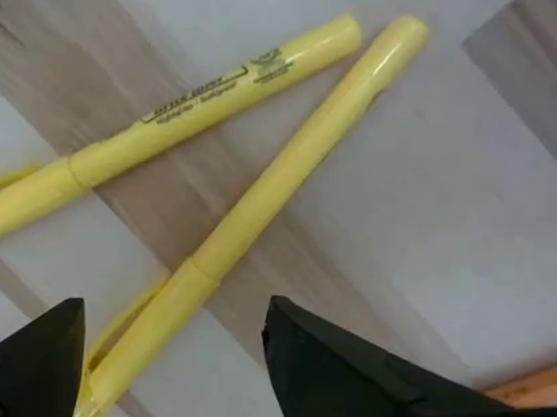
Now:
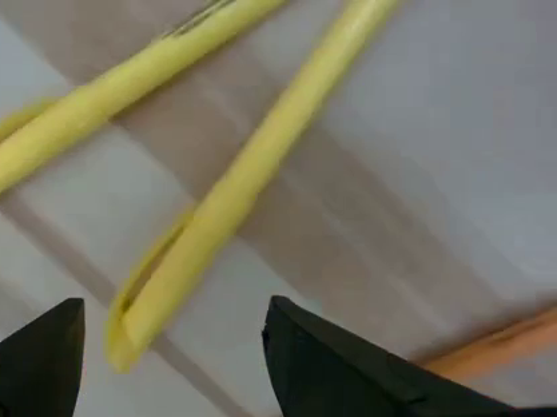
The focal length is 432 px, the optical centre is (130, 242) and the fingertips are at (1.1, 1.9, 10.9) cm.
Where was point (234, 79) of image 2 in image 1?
[209, 162]
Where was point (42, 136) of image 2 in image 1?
[23, 199]
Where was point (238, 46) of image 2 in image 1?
[215, 133]
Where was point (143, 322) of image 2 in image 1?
[110, 380]
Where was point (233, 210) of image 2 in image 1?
[205, 280]
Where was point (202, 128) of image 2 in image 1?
[176, 204]
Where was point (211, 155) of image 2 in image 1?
[184, 229]
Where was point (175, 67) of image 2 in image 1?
[154, 149]
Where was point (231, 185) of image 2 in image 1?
[207, 256]
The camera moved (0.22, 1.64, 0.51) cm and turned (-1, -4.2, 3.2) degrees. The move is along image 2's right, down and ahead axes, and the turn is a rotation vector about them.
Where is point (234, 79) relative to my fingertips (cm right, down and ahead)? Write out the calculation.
In image 1: (209, 162)
Lens distortion: small
With the camera's turn undone = (209, 162) rotated by (1, 4.2, -3.2) degrees = (238, 148)
Parallax in y = 148 - 79 = 69 px
Pixels from centre = 148 - 242 = -94 px
Depth = (focal length * move down - pixels from centre * move ahead) / parallax = (432 * 1.64 - (-94) * 0.51) / 69 = (708.48 - (-47.94)) / 69 = 756.42 / 69 = 11.0 cm
Right of the camera = (x - centre x) * depth / focal length = (234 - 130) * 11.0 / 432 = 2.6 cm
Down from the camera = (y - centre y) * depth / focal length = (79 - 242) * 11.0 / 432 = -4.2 cm
From the fingertips = (right, down, depth) - fingertips = (2.6, -4.2, 11.0) - (1.1, 1.9, 10.9) = (1.5, -6.1, 0.1) cm
Would the fingertips close on that exact spot? no
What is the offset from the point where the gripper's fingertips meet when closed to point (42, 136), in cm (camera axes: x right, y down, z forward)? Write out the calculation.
In image 1: (23, 199)
Lens distortion: small
With the camera's turn undone = (23, 199) rotated by (1, 4.2, -3.2) degrees = (54, 197)
Parallax in y = 197 - 136 = 61 px
Pixels from centre = 197 - 242 = -45 px
Depth = (focal length * move down - pixels from centre * move ahead) / parallax = (432 * 1.64 - (-45) * 0.51) / 61 = (708.48 - (-22.95)) / 61 = 731.43 / 61 = 12.0 cm
Right of the camera = (x - centre x) * depth / focal length = (42 - 130) * 12.0 / 432 = -2.4 cm
Down from the camera = (y - centre y) * depth / focal length = (136 - 242) * 12.0 / 432 = -2.9 cm
From the fingertips = (right, down, depth) - fingertips = (-2.4, -2.9, 12.0) - (1.1, 1.9, 10.9) = (-3.5, -4.8, 1.1) cm
Would the fingertips close on that exact spot? no
